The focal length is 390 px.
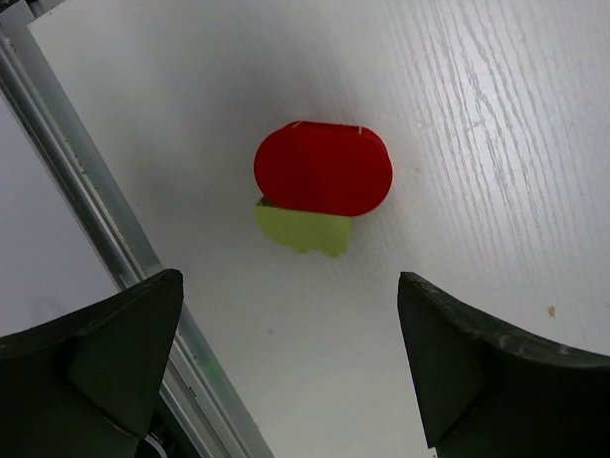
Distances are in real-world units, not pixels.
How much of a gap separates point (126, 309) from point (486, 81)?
18.0cm

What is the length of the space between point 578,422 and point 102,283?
26.0 centimetres

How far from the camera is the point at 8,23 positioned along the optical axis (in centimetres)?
21.3

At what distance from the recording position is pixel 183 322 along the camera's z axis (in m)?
0.260

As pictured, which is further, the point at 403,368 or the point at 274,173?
the point at 403,368

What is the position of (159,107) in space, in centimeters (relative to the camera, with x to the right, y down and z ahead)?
(-7.9, -6.6, 21.1)

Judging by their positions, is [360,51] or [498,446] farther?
[360,51]

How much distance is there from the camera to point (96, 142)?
22.4 cm

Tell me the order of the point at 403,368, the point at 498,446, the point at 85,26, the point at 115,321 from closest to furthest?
the point at 498,446 → the point at 115,321 → the point at 85,26 → the point at 403,368

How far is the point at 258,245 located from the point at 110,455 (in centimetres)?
14.5

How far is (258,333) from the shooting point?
0.253 m

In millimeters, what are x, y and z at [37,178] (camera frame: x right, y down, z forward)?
(-160, -30, 231)

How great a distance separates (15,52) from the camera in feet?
0.717

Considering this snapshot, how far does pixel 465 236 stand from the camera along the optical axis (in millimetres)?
211

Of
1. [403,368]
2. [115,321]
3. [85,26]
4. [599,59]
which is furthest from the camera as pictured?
[403,368]

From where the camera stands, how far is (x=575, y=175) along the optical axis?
19.3cm

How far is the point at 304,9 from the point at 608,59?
5.47 inches

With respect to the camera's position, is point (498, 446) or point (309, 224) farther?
point (309, 224)

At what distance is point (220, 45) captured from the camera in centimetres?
19.6

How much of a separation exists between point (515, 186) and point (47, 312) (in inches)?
11.99

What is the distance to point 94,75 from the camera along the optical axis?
0.210m

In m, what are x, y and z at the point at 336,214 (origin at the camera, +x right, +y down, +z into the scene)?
(0.015, -0.007, 0.184)

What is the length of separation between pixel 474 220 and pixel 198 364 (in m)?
0.203
